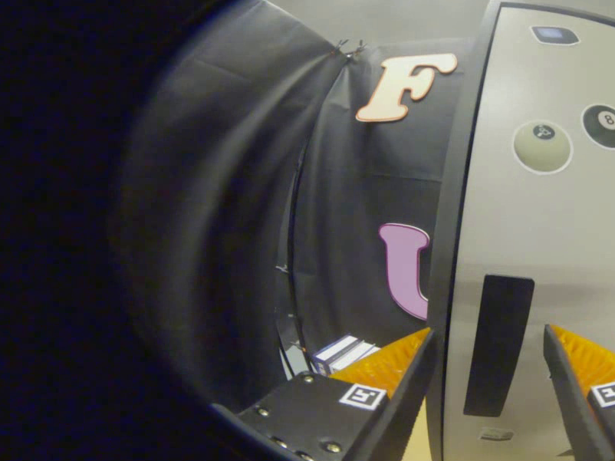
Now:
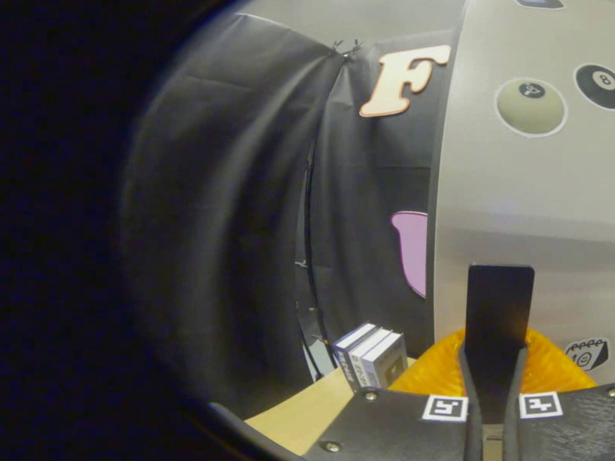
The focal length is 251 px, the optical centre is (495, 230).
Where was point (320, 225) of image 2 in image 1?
[305, 229]
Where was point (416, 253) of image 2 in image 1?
[403, 267]
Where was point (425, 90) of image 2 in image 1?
[426, 98]
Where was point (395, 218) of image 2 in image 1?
[383, 229]
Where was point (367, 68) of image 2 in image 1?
[368, 71]
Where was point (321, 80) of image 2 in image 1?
[321, 79]
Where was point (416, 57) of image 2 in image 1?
[419, 63]
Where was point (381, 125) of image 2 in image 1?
[376, 131]
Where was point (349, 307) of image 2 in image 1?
[329, 317]
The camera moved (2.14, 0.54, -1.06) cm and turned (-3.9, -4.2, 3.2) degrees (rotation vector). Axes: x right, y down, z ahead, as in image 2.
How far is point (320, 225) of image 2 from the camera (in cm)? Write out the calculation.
Same point in image 1: (305, 229)
Lens distortion: too large to triangulate
Depth ≈ 70.3 cm
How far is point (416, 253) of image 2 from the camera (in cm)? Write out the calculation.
Same point in image 1: (403, 267)
Lens distortion: too large to triangulate
Depth ≈ 66.4 cm
